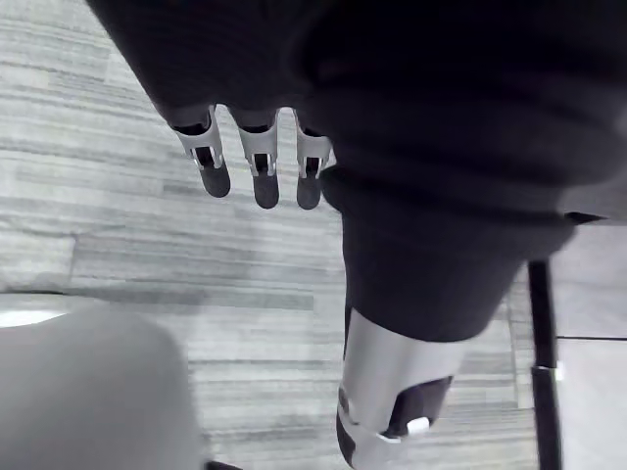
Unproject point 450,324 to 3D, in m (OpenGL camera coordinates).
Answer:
(0.027, -0.017, -0.063)

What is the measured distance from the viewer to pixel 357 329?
69 mm

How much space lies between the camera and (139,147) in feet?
1.903

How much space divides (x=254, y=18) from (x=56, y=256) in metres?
0.641

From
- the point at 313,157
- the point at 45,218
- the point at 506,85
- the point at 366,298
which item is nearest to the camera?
the point at 506,85

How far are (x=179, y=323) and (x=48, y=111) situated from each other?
469mm

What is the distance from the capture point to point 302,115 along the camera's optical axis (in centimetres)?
7.8

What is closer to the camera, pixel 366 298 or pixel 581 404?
pixel 366 298

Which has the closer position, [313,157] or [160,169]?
[313,157]

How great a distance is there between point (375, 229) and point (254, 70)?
5.3 cm

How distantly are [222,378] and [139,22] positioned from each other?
1.929 ft

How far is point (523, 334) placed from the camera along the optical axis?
71.3 centimetres

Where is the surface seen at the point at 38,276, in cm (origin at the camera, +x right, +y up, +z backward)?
(-48.1, -5.7, -49.9)

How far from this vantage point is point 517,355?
0.719 m

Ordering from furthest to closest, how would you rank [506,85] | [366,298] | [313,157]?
1. [313,157]
2. [366,298]
3. [506,85]

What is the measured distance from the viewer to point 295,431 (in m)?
0.563

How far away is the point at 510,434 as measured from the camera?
701 mm

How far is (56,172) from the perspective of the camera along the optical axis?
0.537m

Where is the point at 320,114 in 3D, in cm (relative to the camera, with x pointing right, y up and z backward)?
(0.0, 2.9, -6.7)

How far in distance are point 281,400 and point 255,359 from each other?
93 mm

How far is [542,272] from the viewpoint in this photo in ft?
2.257

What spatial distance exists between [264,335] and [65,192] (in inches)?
17.61

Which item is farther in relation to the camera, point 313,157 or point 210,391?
point 210,391
